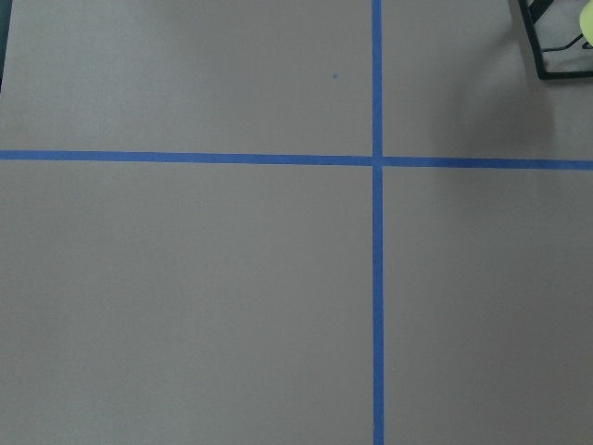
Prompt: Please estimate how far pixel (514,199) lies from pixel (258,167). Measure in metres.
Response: around 0.260 m

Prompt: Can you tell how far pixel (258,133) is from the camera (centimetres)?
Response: around 44.7 cm

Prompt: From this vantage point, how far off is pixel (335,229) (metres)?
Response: around 0.431 m

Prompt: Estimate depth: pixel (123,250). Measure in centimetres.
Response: around 43.3 cm

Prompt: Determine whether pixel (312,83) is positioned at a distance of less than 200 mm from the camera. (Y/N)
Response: N

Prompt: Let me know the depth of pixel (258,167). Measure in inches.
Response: around 17.4 in

